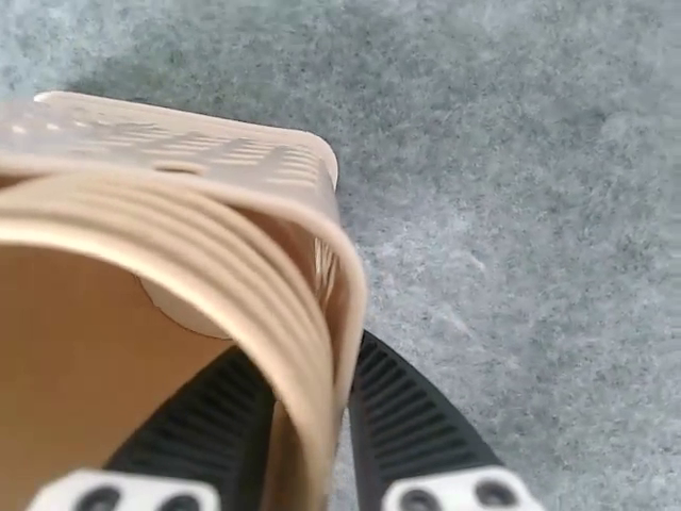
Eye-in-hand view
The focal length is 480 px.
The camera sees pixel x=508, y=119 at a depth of 23.4cm.
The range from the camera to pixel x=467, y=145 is 23.7cm.
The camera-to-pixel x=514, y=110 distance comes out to 23.3cm.
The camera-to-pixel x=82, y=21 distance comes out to 22.9cm.
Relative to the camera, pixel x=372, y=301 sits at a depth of 25.1cm.
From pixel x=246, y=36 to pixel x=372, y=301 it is 14.3cm.
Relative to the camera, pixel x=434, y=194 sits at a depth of 24.2cm.
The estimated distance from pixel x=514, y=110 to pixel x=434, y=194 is 5.4cm.
